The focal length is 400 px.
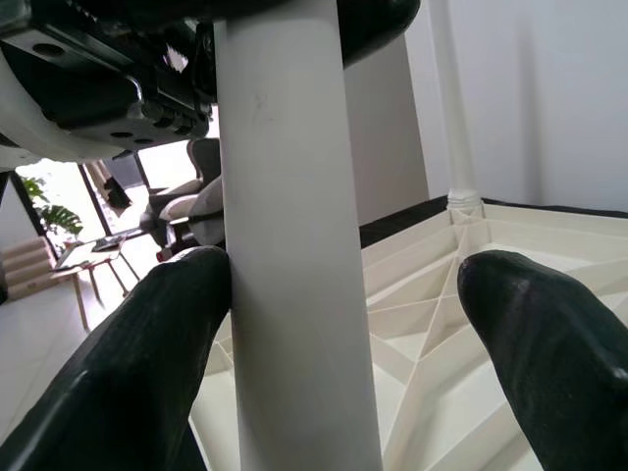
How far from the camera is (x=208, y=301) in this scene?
8.2 cm

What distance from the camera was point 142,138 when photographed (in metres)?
0.13

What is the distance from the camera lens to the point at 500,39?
23.00 inches

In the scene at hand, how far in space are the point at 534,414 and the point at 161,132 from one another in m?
0.12

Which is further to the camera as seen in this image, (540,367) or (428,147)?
(428,147)

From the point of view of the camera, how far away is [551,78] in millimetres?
535

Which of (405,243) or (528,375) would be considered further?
(405,243)

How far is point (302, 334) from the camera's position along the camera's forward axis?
8.4 cm

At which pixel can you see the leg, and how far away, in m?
(295, 246), 0.087 m

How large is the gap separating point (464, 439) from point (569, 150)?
47.2 centimetres

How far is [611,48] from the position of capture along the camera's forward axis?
1.517ft

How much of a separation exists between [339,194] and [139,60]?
0.220ft

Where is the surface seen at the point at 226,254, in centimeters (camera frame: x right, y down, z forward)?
(-2.1, 0.6, 9.7)

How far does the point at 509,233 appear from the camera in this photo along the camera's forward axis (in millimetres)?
499

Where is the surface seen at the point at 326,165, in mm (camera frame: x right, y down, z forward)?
(3, -15, 89)

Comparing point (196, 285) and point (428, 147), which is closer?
point (196, 285)

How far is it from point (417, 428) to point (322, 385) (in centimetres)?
20.8

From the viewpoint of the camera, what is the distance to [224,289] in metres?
0.09
